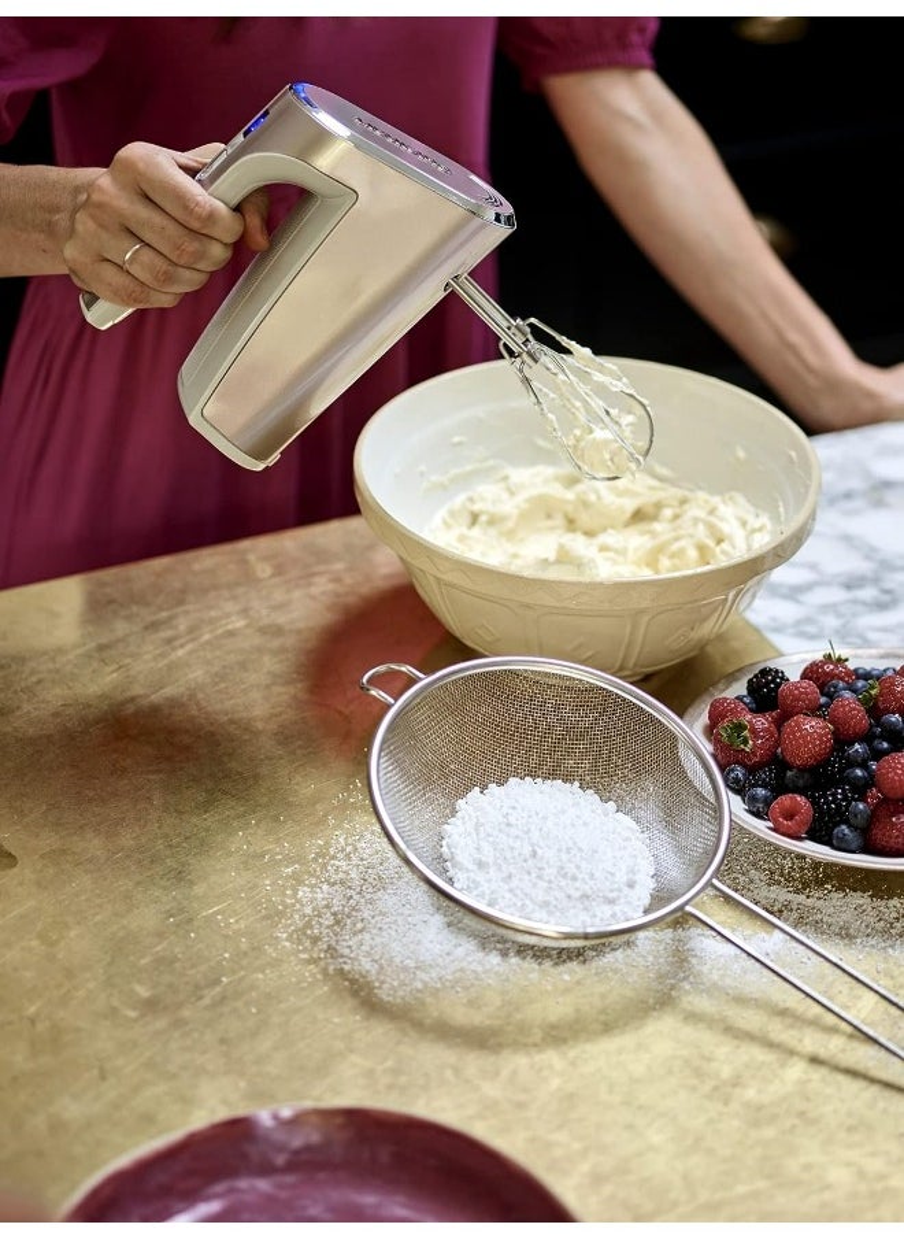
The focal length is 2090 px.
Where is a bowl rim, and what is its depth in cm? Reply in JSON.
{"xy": [710, 572], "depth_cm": 118.7}
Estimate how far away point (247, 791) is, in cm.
119.3
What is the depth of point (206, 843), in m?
1.155
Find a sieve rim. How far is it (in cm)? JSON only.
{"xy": [560, 669], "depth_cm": 118.8}
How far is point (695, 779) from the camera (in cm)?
114.4
